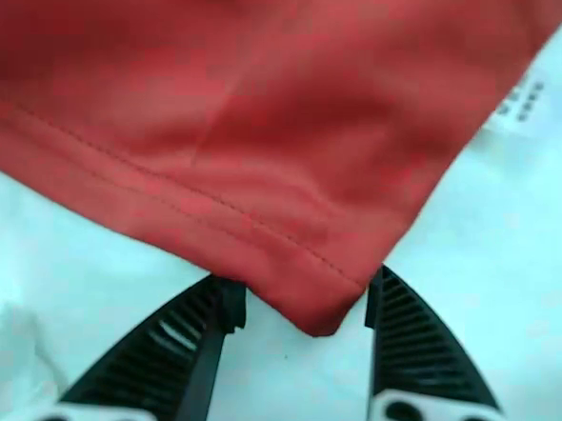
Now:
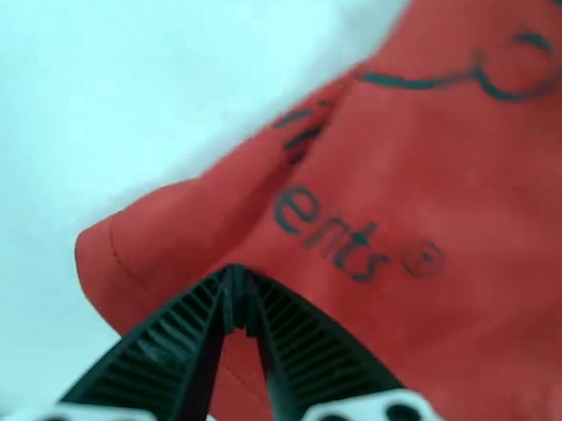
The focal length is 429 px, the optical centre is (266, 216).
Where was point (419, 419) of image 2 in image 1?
on the gripper
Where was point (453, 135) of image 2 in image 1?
out of view
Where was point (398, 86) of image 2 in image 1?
out of view
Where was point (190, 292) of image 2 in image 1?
on the gripper
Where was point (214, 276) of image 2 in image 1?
moved
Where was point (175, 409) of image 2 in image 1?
on the gripper
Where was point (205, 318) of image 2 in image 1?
on the gripper
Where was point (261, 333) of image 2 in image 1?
on the gripper
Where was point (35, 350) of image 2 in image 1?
out of view
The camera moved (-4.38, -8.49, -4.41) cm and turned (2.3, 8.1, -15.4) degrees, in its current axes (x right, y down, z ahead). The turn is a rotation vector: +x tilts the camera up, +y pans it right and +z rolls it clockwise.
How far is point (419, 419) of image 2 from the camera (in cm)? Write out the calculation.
Match in image 1: it moves with the camera, so can't triangulate
Estimated depth ≈ 7.5 cm
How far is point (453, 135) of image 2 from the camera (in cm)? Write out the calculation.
Match in image 1: out of view, so can't triangulate
Estimated depth ≈ 12.5 cm
